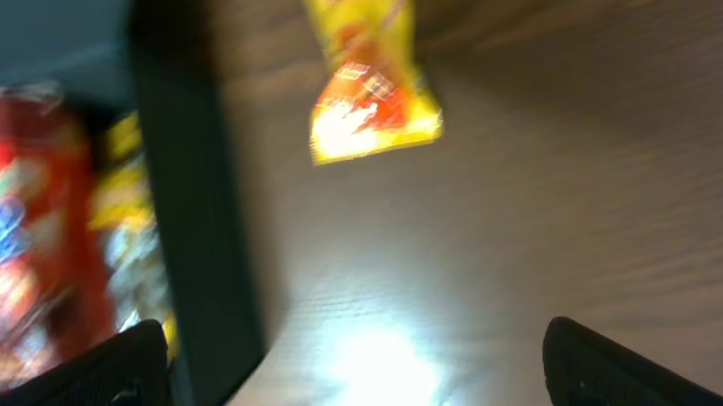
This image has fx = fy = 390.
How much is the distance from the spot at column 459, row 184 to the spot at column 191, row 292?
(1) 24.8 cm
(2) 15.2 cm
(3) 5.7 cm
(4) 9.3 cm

2

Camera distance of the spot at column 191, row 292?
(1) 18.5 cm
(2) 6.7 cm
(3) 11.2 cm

1

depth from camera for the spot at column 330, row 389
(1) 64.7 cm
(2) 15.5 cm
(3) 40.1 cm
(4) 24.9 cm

4

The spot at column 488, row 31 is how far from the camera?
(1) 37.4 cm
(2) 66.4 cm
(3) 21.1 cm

3

